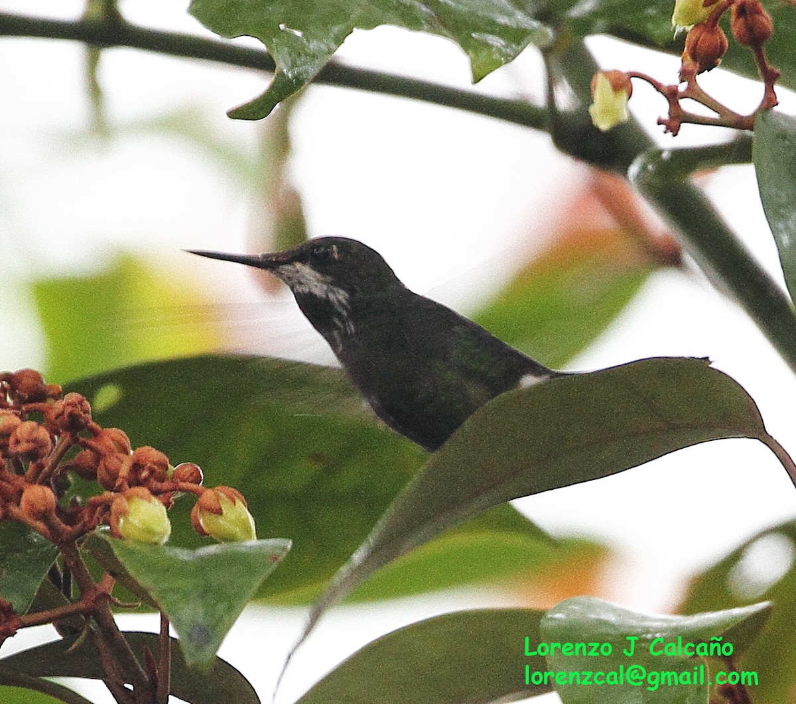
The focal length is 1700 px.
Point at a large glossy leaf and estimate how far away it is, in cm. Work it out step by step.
Position in the image: (553, 449)
Opposite edges: (310, 612), (728, 378)
Span in the image = sqrt((728 - 310)^2 + (612 - 378)^2) = 479 px
Real span: about 7.6 cm
Depth = focal length * real span / span in the image = 1700 * 7.6 / 479 = 27.0 cm
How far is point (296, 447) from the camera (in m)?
0.36
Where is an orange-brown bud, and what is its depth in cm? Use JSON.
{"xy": [705, 46], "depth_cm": 26.9}
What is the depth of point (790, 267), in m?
0.25
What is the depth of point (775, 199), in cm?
25.4
